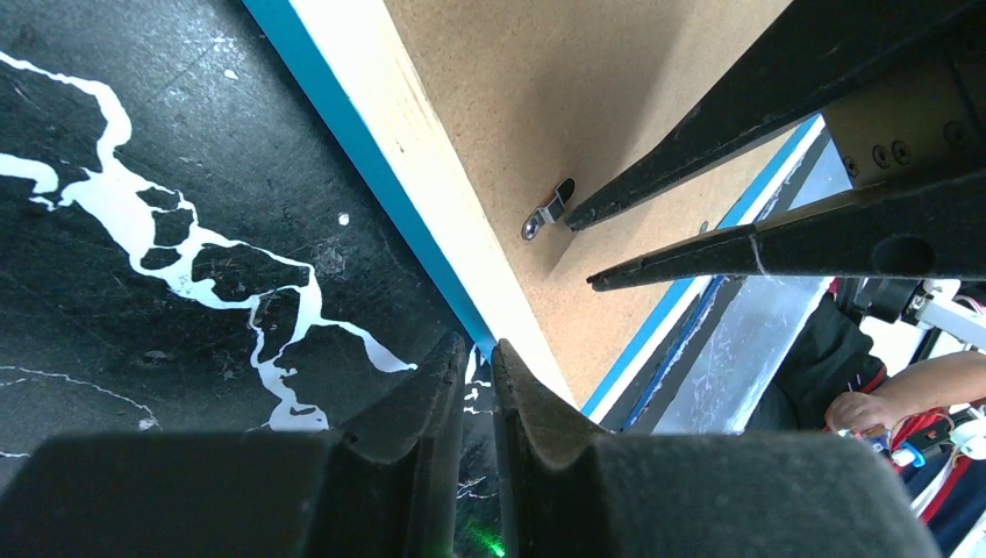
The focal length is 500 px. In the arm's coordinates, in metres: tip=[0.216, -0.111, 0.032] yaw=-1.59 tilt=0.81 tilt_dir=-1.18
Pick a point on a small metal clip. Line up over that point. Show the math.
Small metal clip: pixel (549, 212)
Spot straight below the gripper: (439, 318)
Offset right in the image ≈ 0.031 m
Offset up in the image ≈ 0.032 m
Image right, in the arm's axes = (cos(yaw), sin(yaw)) = (cos(-1.59), sin(-1.59)) = (-0.019, -1.000)
Image up, in the arm's axes = (-sin(yaw), cos(yaw)) = (1.000, -0.019)
Move = offset right * image right + offset up * image up = 0.031 * (-0.019, -1.000) + 0.032 * (1.000, -0.019) = (0.031, -0.032) m
Goal = tip + move = (0.216, -0.111) + (0.031, -0.032) = (0.247, -0.143) m
Distance to move = sqrt(0.031^2 + (-0.032)^2) = 0.045 m
Lined up to begin with (within 0.02 m)? 0.045 >= 0.02, so no
